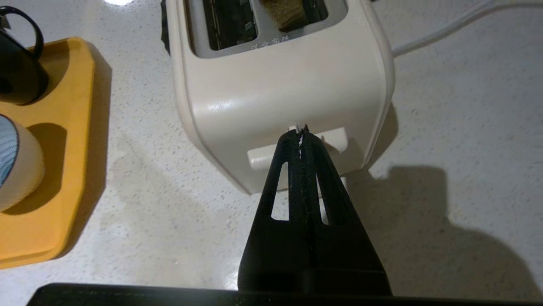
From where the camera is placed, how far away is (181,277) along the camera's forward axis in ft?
0.937

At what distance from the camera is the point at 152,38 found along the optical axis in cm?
40.3

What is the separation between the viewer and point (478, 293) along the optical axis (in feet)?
0.796

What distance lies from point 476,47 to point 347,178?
22.5cm

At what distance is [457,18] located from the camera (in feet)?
1.088

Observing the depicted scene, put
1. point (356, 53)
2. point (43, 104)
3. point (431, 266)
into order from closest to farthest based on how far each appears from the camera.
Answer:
1. point (356, 53)
2. point (431, 266)
3. point (43, 104)

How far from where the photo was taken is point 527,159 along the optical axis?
10.63 inches

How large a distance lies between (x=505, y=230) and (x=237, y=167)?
0.866 ft

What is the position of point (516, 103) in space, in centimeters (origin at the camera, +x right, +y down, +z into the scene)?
(26.9, -5.3, 28.9)

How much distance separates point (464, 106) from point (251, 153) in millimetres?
273

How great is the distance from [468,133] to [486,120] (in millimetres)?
26

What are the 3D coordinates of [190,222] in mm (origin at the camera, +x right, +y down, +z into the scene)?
(-90, 78, 303)

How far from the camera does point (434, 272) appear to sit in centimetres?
25.3

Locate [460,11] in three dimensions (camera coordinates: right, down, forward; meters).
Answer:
(0.240, -0.177, 0.335)

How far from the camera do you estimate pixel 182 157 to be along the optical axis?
1.088 feet

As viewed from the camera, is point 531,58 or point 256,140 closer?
point 256,140

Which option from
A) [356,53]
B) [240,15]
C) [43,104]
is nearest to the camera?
[356,53]

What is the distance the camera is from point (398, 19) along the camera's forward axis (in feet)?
1.137

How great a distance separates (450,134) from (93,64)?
0.453 metres

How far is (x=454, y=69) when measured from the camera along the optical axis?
314mm

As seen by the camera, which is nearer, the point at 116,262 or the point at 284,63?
the point at 284,63

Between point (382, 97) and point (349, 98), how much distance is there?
1.9cm
